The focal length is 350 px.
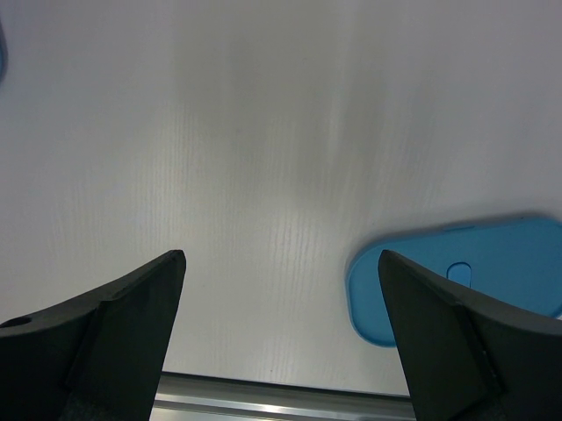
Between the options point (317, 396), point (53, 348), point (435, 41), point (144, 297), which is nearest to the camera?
point (53, 348)

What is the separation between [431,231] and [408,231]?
0.018m

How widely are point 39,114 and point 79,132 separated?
0.101 ft

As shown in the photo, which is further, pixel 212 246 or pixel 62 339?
pixel 212 246

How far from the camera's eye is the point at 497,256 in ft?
0.907

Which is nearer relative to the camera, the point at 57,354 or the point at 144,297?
the point at 57,354

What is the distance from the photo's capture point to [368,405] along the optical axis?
0.335 metres

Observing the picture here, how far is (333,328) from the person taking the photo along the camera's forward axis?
30.7 centimetres

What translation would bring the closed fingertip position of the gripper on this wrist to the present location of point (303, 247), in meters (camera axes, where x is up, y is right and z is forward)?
(-0.008, 0.017, 0.134)

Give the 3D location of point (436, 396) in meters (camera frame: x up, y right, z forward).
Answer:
(-0.051, 0.043, 0.095)

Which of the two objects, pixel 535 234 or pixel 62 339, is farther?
pixel 535 234

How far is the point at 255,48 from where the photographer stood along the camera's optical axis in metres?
0.238

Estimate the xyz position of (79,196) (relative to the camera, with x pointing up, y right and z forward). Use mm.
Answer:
(15, -165, 274)

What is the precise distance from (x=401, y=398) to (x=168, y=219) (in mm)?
279

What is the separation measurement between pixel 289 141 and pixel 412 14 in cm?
11.9

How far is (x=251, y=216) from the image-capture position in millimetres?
276

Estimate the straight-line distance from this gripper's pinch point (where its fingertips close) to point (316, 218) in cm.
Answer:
13.0

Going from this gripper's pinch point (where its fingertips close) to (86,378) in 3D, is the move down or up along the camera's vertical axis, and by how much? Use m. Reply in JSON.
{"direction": "down", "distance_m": 0.018}

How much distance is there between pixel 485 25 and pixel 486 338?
241 millimetres

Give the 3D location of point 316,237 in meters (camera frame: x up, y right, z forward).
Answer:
(-0.019, 0.026, 0.280)

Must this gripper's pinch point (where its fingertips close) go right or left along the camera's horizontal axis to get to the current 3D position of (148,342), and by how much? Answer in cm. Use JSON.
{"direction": "left", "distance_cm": 4.2}

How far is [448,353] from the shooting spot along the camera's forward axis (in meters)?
0.088

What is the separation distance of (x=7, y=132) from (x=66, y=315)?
256mm

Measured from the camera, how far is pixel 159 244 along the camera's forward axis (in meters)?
0.285

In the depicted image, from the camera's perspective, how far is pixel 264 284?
0.966 ft

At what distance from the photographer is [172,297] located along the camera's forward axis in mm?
135

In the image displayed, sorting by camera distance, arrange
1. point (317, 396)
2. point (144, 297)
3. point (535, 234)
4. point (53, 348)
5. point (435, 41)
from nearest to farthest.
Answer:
point (53, 348), point (144, 297), point (435, 41), point (535, 234), point (317, 396)
